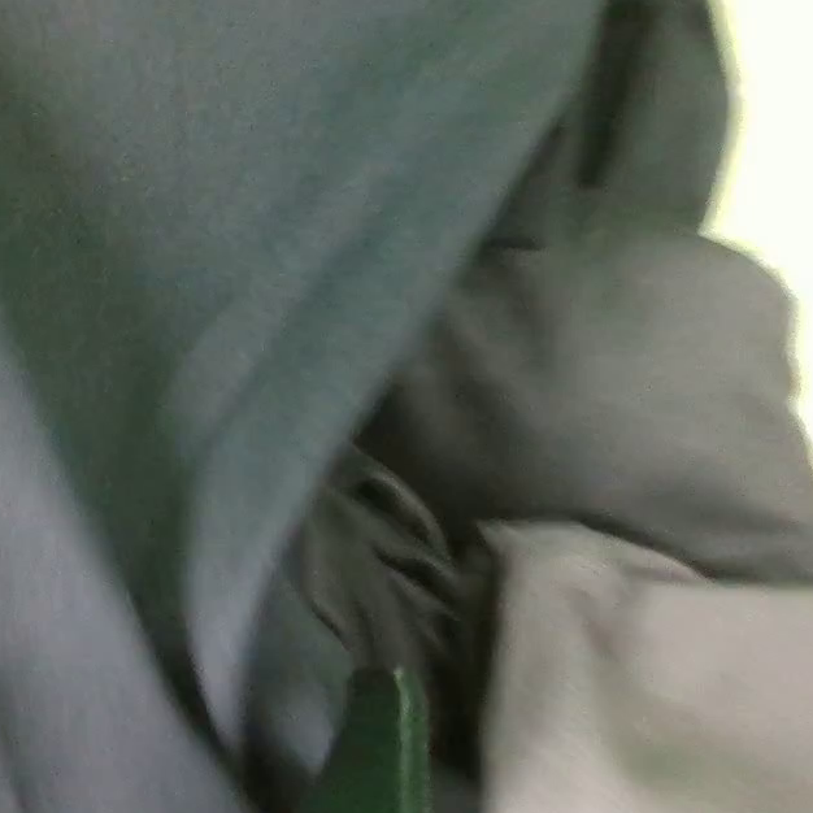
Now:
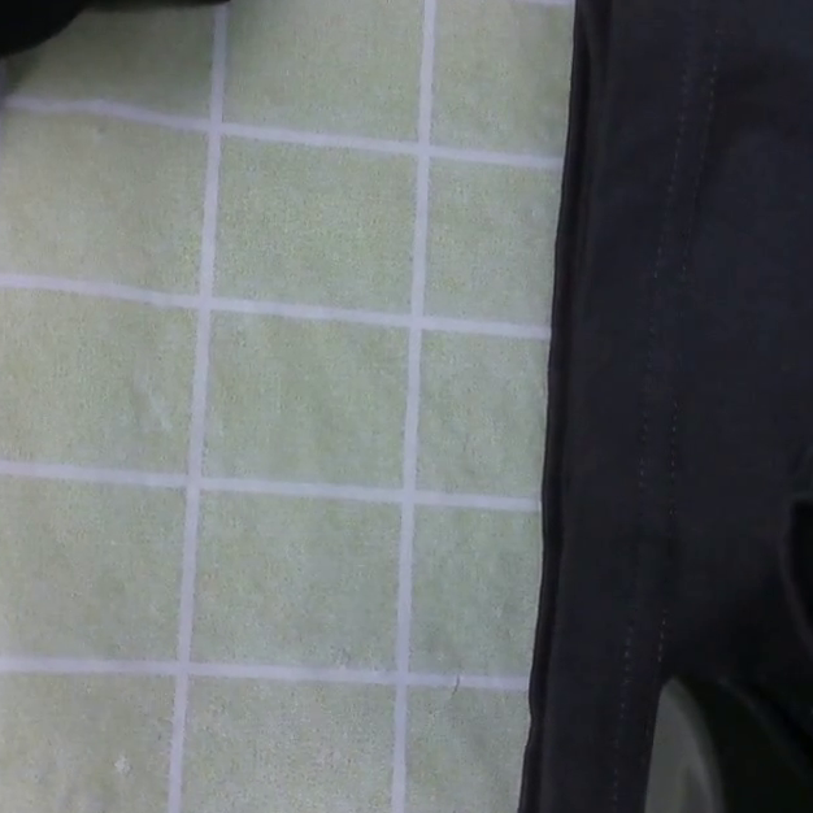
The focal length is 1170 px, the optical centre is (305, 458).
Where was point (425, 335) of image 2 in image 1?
out of view
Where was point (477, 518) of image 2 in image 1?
out of view
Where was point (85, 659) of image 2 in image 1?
out of view
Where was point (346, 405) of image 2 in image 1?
out of view
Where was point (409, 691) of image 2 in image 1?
out of view
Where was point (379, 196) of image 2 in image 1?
out of view
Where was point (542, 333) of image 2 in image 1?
out of view
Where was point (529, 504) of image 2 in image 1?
out of view
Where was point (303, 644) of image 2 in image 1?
out of view
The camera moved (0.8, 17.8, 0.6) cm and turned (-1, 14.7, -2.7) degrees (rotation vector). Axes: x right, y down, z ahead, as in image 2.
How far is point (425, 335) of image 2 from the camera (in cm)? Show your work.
Same point in image 1: out of view, so can't triangulate
Depth ≈ 26.4 cm
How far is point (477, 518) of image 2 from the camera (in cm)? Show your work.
Same point in image 1: out of view, so can't triangulate
Depth ≈ 26.2 cm
